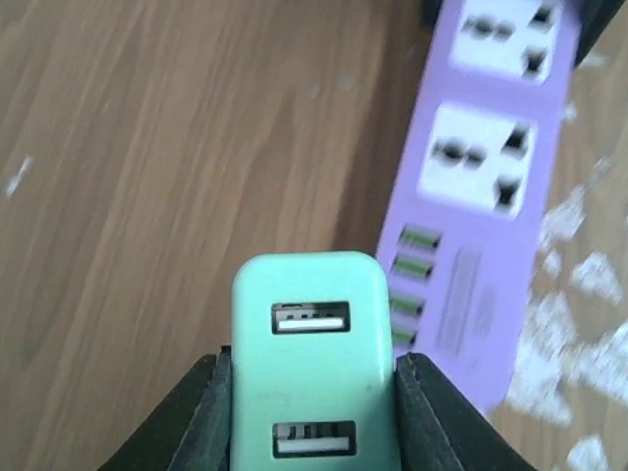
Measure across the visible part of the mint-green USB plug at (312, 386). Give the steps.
Actual size ≈ 2.4 cm
Edges: (233, 386), (393, 386)
Size in pixels = 393 - 233 = 160 px
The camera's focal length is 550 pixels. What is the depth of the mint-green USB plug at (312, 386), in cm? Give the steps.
Depth = focal length · actual size / size in pixels = 550 · 2.4 / 160 = 8.2 cm
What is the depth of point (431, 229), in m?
0.177
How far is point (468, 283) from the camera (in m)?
0.171
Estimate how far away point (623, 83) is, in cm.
21.7
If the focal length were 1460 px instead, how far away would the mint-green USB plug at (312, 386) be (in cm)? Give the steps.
Depth = focal length · actual size / size in pixels = 1460 · 2.4 / 160 = 21.9 cm
